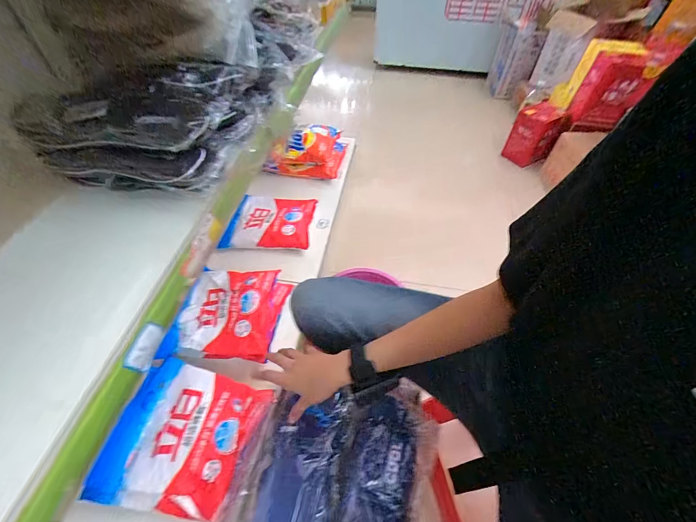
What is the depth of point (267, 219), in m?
1.05
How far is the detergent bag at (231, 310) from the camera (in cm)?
81.3
